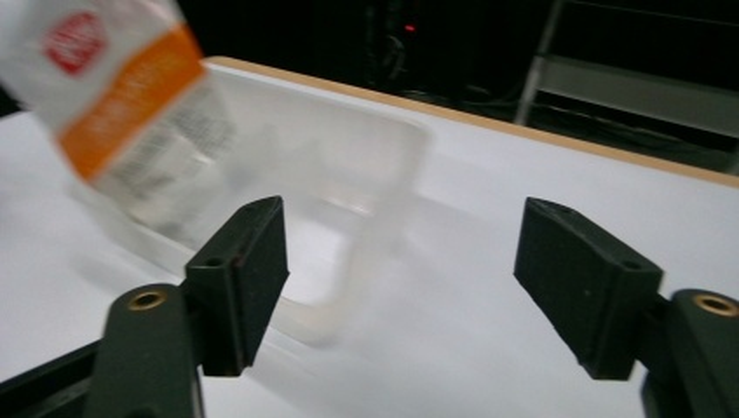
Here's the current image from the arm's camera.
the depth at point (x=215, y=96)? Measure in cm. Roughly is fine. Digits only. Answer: 30
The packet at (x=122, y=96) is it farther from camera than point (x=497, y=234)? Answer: no
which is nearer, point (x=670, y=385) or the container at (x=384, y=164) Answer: point (x=670, y=385)
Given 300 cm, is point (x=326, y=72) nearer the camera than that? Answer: yes
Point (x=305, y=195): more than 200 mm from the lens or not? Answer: yes
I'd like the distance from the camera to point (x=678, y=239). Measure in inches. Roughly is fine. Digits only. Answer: 12
